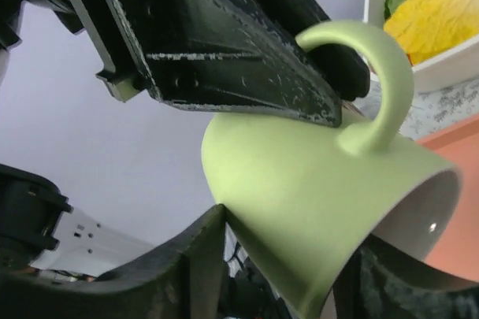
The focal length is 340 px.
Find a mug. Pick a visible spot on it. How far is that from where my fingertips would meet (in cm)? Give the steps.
Where the fingertips would meet: at (277, 212), depth: about 14.9 cm
Mug: at (316, 185), depth: about 11.0 cm
Ahead = object depth - fingertip depth = 11.0 - 14.9 = -3.9 cm
Right of the fingertips: about 1.3 cm
Down from the fingertips: about -1.3 cm
Distance = sqrt(ahead^2 + right^2 + down^2) = sqrt((-3.9)^2 + 1.3^2 + (-1.3)^2) = 4.3 cm
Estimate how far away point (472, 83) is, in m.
0.41
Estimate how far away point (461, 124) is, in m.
0.36
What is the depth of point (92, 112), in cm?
65.8
